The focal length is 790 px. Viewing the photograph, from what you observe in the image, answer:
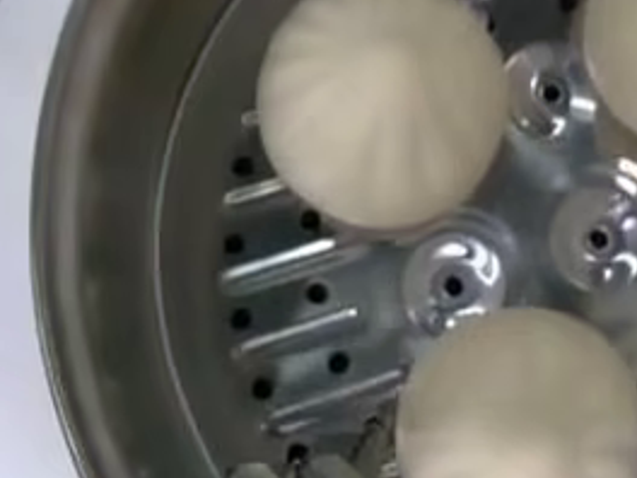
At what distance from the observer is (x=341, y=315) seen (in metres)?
0.257

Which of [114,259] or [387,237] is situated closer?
[114,259]

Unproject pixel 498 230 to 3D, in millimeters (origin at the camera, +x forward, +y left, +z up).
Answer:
(253, -59, 3)

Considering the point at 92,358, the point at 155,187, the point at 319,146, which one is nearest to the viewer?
the point at 92,358

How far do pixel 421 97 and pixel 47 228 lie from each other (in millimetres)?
96

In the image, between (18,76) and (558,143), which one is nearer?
(558,143)

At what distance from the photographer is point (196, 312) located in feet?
0.828

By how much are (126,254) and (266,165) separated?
0.058 m

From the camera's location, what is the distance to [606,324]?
0.802ft

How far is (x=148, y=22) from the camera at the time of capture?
8.66 inches

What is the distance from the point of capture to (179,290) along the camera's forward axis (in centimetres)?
25.1

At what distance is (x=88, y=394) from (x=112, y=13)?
90 millimetres

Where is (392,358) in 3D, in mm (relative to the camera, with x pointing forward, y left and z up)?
(253, -24, -38)

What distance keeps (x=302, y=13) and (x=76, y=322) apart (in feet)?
0.332

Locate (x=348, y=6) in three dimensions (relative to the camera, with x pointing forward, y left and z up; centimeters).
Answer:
(22.1, -0.9, 6.3)

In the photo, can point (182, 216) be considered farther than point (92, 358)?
Yes

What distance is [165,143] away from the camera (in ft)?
0.831

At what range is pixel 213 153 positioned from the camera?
26.3 cm

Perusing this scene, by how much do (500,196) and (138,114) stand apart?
11.0 cm

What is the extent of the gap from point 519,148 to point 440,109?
2.01 inches

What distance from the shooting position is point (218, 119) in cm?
26.4

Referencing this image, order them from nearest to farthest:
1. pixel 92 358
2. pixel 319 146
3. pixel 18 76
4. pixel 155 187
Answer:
pixel 92 358 → pixel 319 146 → pixel 155 187 → pixel 18 76

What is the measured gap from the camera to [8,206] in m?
0.422
